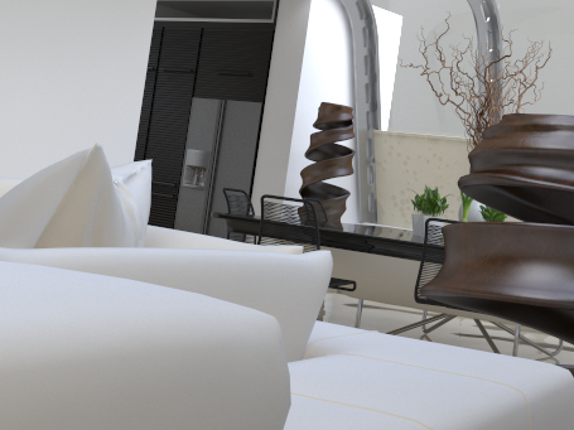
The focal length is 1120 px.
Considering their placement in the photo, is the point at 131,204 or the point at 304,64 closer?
the point at 131,204

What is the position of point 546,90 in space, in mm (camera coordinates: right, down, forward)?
(2478, -1190, 10473)

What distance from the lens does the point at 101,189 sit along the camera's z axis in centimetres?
154

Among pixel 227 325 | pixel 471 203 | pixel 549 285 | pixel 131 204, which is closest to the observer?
pixel 227 325

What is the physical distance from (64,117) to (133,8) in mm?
1169

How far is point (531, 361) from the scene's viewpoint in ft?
7.21

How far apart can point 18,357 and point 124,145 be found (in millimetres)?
8689

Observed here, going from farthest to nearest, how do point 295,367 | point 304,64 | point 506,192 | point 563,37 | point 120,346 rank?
point 304,64
point 563,37
point 506,192
point 295,367
point 120,346

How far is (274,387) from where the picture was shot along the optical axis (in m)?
0.97

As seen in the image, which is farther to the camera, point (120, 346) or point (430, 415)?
point (430, 415)

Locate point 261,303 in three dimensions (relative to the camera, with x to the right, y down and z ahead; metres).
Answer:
(-0.04, 0.14, 1.74)

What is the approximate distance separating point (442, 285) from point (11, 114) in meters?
5.83

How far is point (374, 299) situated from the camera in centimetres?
729

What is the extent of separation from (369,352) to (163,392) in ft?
4.14

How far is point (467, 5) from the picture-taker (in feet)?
35.3

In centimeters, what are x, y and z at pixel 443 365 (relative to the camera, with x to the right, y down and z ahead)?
(28, 27, 199)

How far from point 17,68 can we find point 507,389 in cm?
670

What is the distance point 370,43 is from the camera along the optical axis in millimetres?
11696

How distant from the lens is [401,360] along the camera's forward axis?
1.99 m

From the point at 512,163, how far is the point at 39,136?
20.0ft

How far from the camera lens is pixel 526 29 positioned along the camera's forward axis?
1046 cm

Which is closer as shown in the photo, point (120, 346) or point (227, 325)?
point (120, 346)

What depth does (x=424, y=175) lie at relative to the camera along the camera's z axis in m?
11.6
